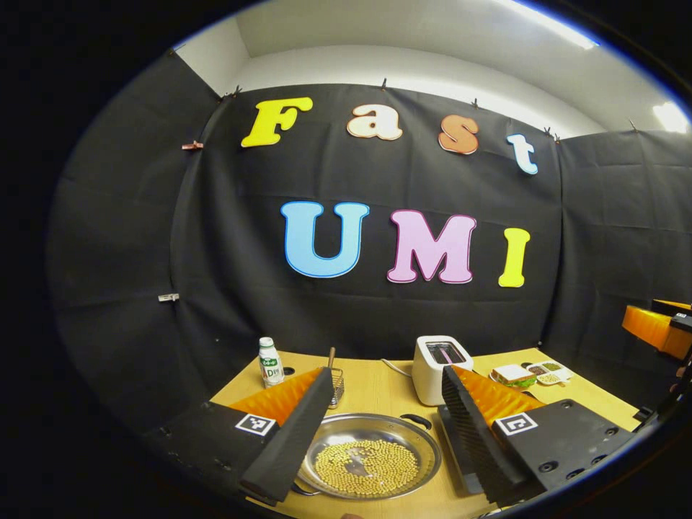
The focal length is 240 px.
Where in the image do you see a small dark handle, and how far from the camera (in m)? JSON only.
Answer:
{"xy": [417, 419], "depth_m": 0.414}

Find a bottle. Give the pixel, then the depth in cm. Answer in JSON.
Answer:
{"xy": [269, 362], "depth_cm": 53.1}

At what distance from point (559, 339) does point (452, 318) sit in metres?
0.666

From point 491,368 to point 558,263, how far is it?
0.720m

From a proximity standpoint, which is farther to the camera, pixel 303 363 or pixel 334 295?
pixel 334 295

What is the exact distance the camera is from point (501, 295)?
32.56 inches

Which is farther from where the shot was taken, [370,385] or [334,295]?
[334,295]

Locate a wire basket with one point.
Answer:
[336, 382]

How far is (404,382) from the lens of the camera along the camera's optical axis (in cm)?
61.7

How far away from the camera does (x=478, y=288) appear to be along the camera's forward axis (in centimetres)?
83.9

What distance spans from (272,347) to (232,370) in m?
0.546

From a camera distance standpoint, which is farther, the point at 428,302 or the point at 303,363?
the point at 428,302

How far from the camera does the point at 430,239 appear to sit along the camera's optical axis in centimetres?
85.6

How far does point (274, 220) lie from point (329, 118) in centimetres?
57.0

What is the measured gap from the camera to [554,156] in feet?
2.525

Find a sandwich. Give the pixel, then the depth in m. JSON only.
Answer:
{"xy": [514, 375], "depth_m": 0.460}

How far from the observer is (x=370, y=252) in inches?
34.48

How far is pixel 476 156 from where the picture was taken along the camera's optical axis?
0.826 meters

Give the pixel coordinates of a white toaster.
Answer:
(440,367)

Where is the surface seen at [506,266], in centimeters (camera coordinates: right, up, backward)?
(68.8, -3.1, -82.3)

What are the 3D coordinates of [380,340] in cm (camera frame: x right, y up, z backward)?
(13.3, -37.6, -88.0)

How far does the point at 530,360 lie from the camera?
1.906 feet

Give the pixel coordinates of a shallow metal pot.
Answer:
(368, 455)
